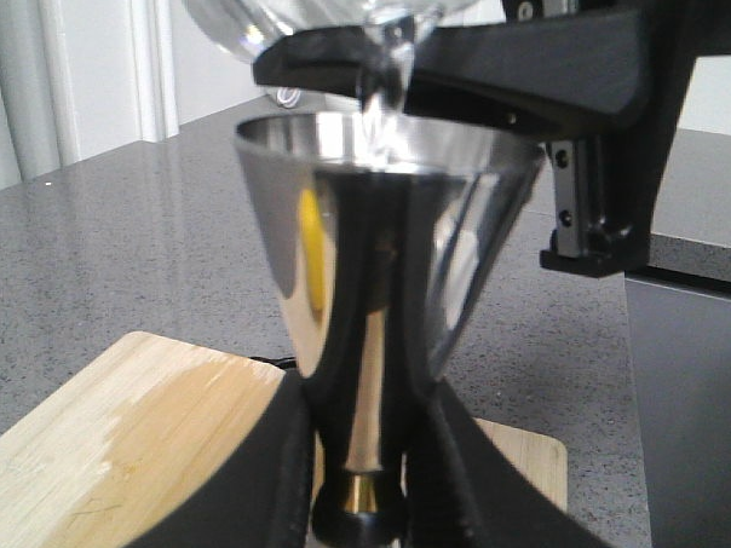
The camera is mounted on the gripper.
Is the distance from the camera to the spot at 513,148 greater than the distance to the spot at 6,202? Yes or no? no
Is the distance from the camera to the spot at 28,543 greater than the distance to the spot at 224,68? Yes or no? no
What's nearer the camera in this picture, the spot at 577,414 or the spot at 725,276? the spot at 577,414
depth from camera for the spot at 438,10 approximately 107 mm
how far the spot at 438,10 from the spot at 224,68 approximately 927 mm
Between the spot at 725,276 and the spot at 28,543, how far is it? approximately 664 mm
